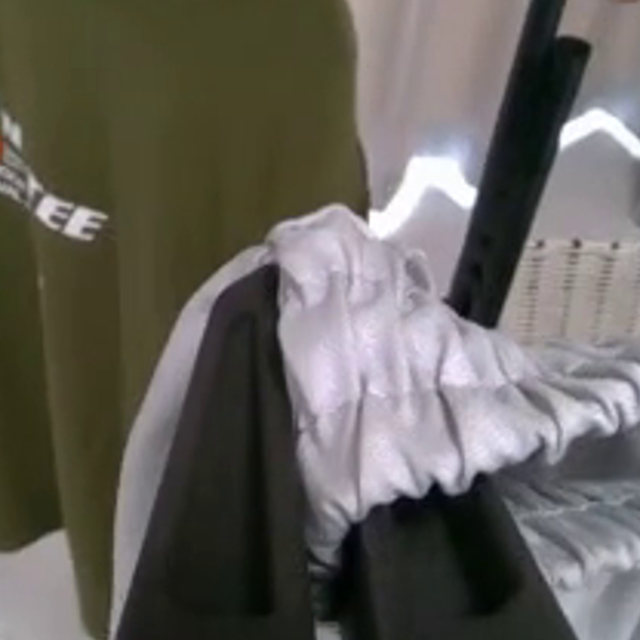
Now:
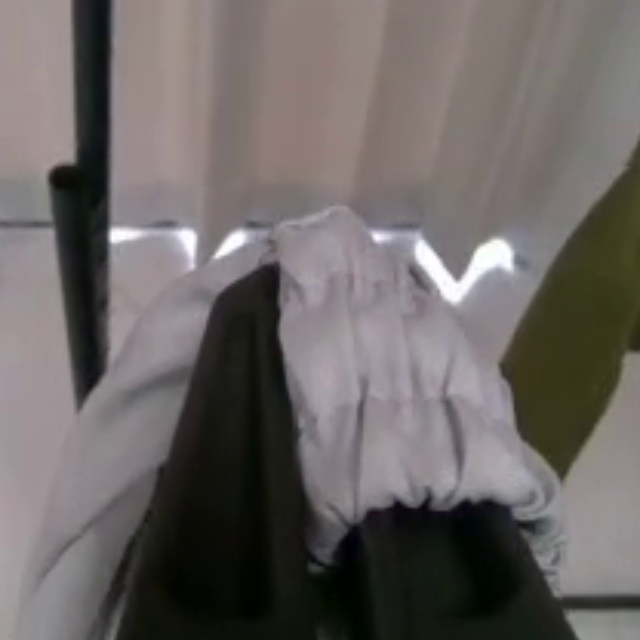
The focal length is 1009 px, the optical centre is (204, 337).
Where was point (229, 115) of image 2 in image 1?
out of view
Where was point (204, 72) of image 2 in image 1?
out of view
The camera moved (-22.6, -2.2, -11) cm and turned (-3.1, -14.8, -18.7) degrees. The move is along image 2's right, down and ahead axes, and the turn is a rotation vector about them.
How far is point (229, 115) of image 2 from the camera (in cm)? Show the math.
In image 1: out of view, so can't triangulate
Depth by eye ≈ 138.5 cm
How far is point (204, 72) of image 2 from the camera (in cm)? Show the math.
In image 1: out of view, so can't triangulate
Depth by eye ≈ 132.2 cm
